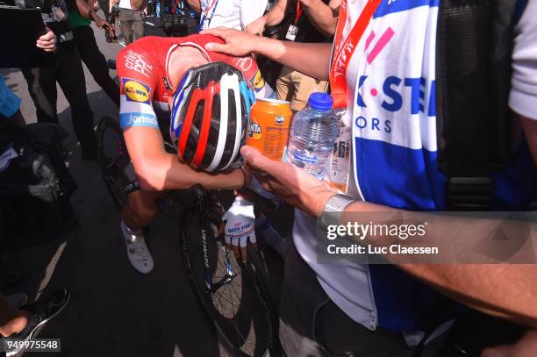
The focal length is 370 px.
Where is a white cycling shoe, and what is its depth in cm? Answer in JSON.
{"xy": [137, 249], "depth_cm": 132.9}
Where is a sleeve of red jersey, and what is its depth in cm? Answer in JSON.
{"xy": [136, 89], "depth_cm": 95.1}
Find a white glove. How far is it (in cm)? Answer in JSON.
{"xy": [239, 226], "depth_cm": 97.6}
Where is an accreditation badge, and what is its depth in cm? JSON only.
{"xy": [340, 156], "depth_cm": 62.5}
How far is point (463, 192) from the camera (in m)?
0.462
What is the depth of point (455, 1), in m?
0.442
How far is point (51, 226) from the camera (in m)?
1.126
